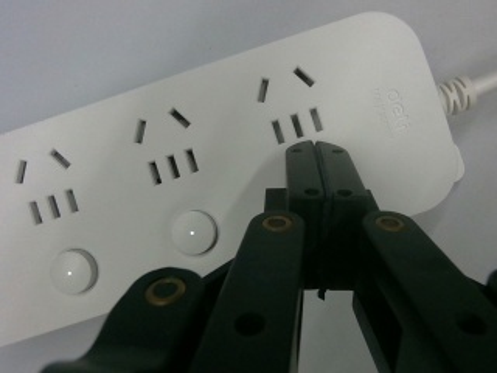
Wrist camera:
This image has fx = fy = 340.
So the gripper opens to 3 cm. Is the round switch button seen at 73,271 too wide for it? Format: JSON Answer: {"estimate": false}
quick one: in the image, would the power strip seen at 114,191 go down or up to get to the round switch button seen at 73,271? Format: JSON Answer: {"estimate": "down"}
